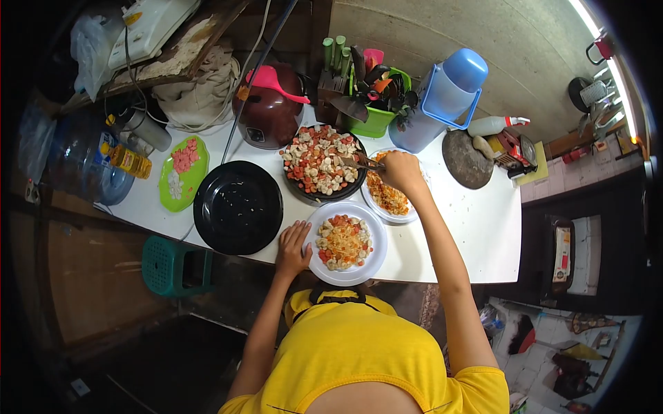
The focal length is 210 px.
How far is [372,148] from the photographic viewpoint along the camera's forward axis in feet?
2.014

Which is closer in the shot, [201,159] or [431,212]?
[431,212]

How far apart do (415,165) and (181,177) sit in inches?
25.69

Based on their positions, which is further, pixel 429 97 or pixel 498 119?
pixel 498 119

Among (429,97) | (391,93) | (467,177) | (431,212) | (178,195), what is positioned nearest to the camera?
(431,212)

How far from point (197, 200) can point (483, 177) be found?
34.91 inches

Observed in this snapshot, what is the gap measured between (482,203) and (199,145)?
3.253 ft

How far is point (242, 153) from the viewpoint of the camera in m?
0.581

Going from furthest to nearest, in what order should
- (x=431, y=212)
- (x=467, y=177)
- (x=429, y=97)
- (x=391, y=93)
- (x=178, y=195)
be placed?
1. (x=467, y=177)
2. (x=178, y=195)
3. (x=391, y=93)
4. (x=429, y=97)
5. (x=431, y=212)

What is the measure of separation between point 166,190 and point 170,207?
0.194 ft

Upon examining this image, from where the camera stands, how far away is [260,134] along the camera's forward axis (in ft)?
1.574

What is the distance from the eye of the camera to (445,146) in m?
0.643

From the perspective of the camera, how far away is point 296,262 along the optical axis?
492 mm

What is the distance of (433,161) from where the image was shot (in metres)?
0.647

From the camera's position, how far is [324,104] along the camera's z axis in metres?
0.531

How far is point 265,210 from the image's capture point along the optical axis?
49.3 cm

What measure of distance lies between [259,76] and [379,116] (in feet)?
1.150

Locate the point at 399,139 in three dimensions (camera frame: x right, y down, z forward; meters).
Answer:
(0.197, -0.217, 0.604)

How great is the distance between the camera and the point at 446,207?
2.032 ft

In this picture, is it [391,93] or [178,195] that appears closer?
[391,93]

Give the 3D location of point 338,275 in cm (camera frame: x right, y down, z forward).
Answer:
(0.9, 16.9, 52.8)

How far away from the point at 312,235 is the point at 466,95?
1.711 ft

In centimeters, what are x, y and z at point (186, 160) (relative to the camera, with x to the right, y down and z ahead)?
(-45.8, -15.3, 52.0)
